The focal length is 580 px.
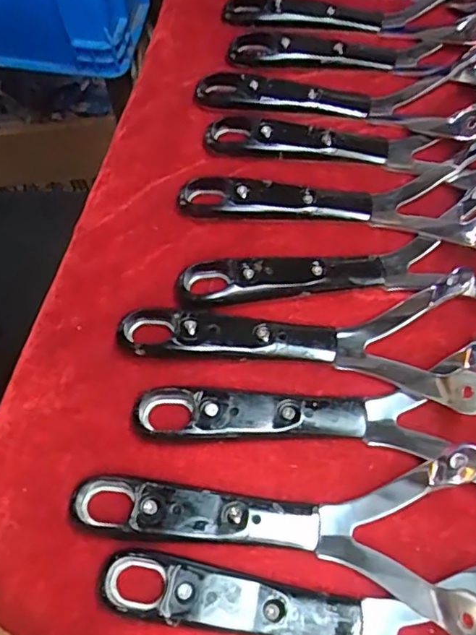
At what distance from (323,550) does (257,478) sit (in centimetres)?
4.9

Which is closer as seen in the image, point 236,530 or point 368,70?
point 236,530

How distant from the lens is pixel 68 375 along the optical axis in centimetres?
33.2

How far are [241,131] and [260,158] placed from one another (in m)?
0.025

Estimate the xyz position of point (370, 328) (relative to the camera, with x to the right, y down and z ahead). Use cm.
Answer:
(7.8, 0.6, 33.5)

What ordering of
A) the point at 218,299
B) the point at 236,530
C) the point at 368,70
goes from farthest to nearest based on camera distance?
the point at 368,70
the point at 218,299
the point at 236,530

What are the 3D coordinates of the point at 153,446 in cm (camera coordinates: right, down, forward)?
(-4.6, 6.9, 31.1)

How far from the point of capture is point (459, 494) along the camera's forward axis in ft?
0.946

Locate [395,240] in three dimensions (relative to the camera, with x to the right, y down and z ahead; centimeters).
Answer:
(10.1, -5.0, 36.8)

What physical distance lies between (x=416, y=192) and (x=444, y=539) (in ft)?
0.712

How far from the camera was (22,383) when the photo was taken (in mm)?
341

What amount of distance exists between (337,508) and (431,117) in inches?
11.04

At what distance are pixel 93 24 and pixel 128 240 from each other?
11.87 inches

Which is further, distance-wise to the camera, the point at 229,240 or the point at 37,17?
the point at 37,17

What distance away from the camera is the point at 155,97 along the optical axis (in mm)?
435

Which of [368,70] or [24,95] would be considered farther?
[24,95]

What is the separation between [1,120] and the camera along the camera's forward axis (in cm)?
77.2

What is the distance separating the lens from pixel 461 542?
28.5 centimetres

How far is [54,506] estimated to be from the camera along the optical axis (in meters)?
0.298

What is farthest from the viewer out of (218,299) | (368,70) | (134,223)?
(368,70)

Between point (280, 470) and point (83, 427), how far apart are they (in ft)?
0.359

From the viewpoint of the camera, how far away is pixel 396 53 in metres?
0.446

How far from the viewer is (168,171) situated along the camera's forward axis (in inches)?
15.77
